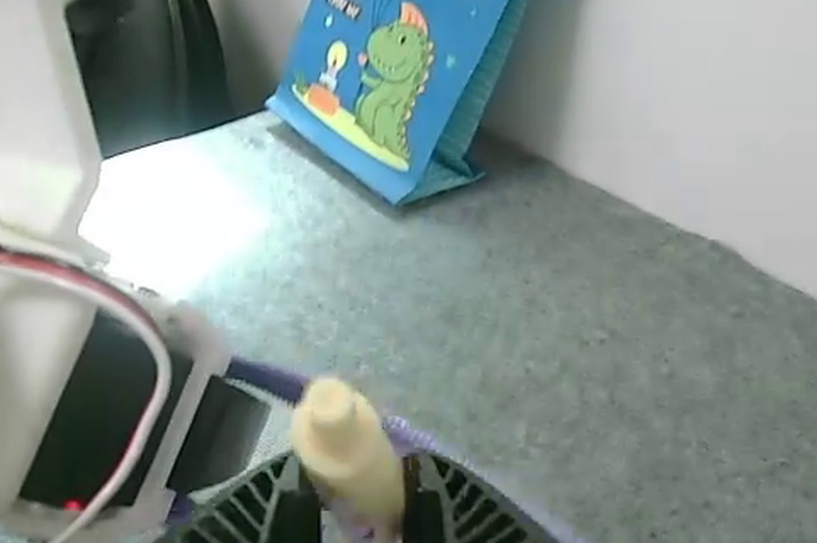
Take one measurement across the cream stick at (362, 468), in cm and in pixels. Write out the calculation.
Physical size ≈ 1.4 cm
Opposite edges: (317, 493), (395, 451)
Size in the image = √((395 − 317)² + (493 − 451)²) = 89 px
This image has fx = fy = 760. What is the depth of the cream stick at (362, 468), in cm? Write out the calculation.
Depth = focal length × physical size ÷ size in the image = 760 × 1.4 ÷ 89 = 12.0 cm
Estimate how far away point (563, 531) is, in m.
0.351
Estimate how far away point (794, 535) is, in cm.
35.0
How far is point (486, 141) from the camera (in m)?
0.630
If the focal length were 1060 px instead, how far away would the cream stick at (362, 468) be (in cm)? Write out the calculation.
Depth = focal length × physical size ÷ size in the image = 1060 × 1.4 ÷ 89 = 16.7 cm
